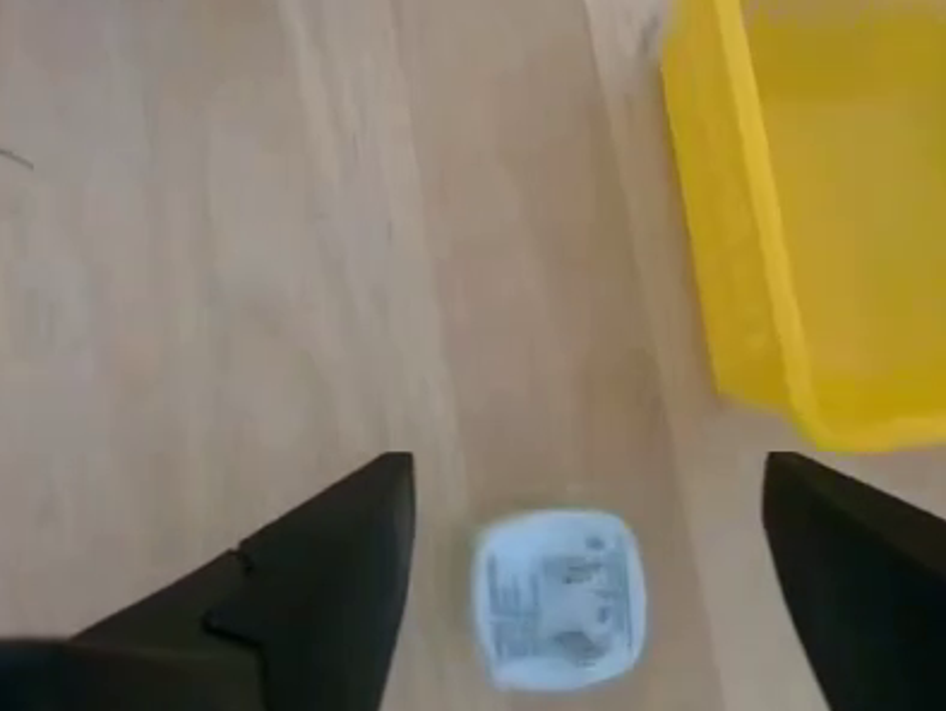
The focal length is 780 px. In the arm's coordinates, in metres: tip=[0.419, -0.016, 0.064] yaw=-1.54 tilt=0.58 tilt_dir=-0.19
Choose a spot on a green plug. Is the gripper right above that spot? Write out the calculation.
Green plug: at (558, 599)
Spot straight below the gripper: (525, 491)
Error right in the picture ≈ 0.004 m
Error up in the picture ≈ -0.020 m
Picture right, in the arm's axes = (cos(yaw), sin(yaw)) = (cos(-1.54), sin(-1.54)) = (0.031, -1.000)
Picture up, in the arm's axes = (-sin(yaw), cos(yaw)) = (1.000, 0.031)
Move = error right × picture right + error up × picture up = 0.004 × (0.031, -1.000) + (-0.020) × (1.000, 0.031) = (-0.020, -0.005) m
Goal = tip + move = (0.419, -0.016) + (-0.020, -0.005) = (0.399, -0.021) m
Length of the move = √((-0.020)² + (-0.005)²) = 0.021 m
Lined up (within 0.02 m)? 0.021 ≥ 0.02, so no
